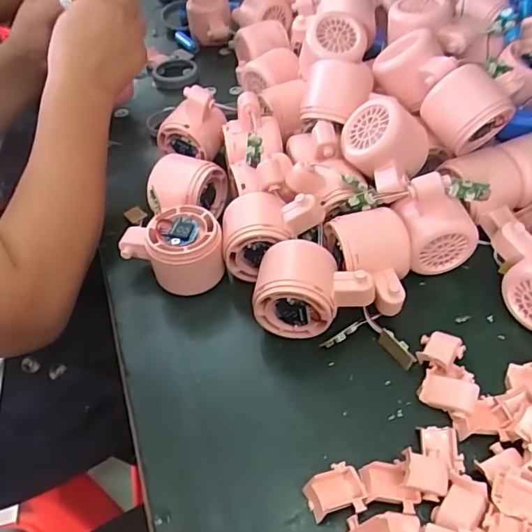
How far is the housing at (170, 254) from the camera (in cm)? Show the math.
Edges: (119, 250), (222, 250)
True span ≈ 8.3 cm
Span in pixels = 222 − 119 = 103 px
Focal length ≈ 510 px
Depth = focal length × true span / span in pixels = 510 × 8.3 / 103 = 41.1 cm
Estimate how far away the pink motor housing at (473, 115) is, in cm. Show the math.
Edges: (434, 135), (495, 80)
True span ≈ 6.7 cm
Span in pixels = √((495 − 434)² + (135 − 80)²) = 82 px
Depth = focal length × true span / span in pixels = 510 × 6.7 / 82 = 41.7 cm
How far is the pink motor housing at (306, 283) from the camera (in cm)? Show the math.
Edges: (253, 291), (374, 291)
True span ≈ 8.8 cm
Span in pixels = 374 − 253 = 121 px
Depth = focal length × true span / span in pixels = 510 × 8.8 / 121 = 37.1 cm
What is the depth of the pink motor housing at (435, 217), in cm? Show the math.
Edges: (421, 175), (450, 270)
True span ≈ 7.5 cm
Span in pixels = √((450 − 421)² + (270 − 175)²) = 99 px
Depth = focal length × true span / span in pixels = 510 × 7.5 / 99 = 38.6 cm
